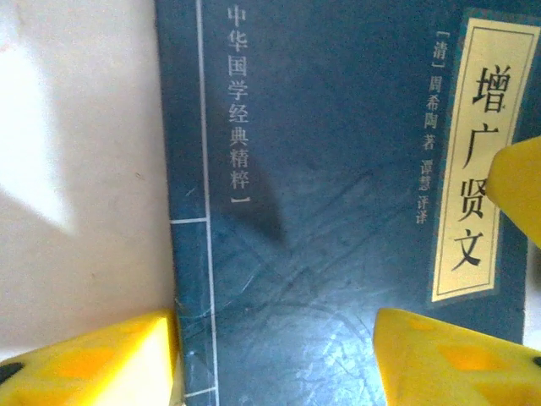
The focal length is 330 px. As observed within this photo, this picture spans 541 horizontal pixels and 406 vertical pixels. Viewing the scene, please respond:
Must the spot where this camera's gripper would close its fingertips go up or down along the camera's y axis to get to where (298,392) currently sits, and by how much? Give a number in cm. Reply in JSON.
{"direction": "down", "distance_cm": 2.7}

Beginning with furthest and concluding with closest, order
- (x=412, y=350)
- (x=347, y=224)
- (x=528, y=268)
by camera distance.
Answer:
(x=528, y=268) → (x=347, y=224) → (x=412, y=350)

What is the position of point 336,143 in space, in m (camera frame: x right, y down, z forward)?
(0.018, -0.016, 0.092)

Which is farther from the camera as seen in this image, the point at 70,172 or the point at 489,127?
the point at 489,127

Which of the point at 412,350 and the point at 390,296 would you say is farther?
the point at 390,296

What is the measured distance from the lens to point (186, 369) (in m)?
0.09

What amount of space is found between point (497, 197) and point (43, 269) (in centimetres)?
12.1

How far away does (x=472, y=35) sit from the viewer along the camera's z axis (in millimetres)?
97

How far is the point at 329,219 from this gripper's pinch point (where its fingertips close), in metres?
0.03

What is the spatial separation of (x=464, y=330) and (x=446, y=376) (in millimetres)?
21

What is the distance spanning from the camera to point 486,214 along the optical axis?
118 millimetres

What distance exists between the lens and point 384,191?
3.96 inches

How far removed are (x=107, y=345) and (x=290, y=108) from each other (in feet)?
0.23

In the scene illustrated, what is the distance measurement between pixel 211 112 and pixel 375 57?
47 millimetres

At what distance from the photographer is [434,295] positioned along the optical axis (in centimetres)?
11.8

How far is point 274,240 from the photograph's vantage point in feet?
0.30

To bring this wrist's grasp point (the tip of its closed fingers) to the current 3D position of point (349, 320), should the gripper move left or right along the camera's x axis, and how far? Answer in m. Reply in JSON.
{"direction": "right", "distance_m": 0.024}

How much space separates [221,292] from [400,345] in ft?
0.15

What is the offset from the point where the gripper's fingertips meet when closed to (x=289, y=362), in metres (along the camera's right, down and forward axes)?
(0.004, 0.015, 0.010)

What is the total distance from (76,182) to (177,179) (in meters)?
0.02

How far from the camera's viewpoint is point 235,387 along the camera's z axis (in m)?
0.10

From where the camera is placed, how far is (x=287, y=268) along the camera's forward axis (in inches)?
3.77

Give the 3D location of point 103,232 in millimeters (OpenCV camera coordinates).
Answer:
(-42, 8, 84)

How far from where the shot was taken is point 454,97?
3.96 inches

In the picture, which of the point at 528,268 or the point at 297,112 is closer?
the point at 297,112

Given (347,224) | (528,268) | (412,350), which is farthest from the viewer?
(528,268)

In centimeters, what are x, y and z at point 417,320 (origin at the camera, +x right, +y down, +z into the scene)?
(3.6, 2.9, 8.1)
